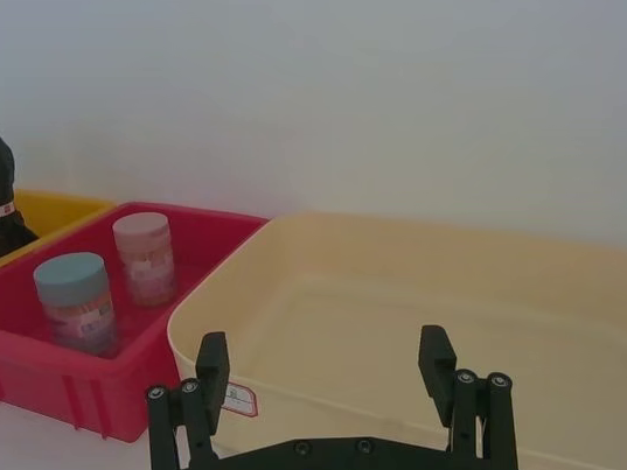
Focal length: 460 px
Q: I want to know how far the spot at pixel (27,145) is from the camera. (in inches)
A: 21.6 inches
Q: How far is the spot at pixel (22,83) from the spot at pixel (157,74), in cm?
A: 17.6 centimetres
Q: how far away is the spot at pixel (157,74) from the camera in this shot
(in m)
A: 0.462 metres
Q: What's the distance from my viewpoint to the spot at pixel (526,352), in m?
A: 0.381 metres
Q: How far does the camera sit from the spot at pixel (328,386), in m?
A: 0.357 metres
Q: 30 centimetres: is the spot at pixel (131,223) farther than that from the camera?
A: yes
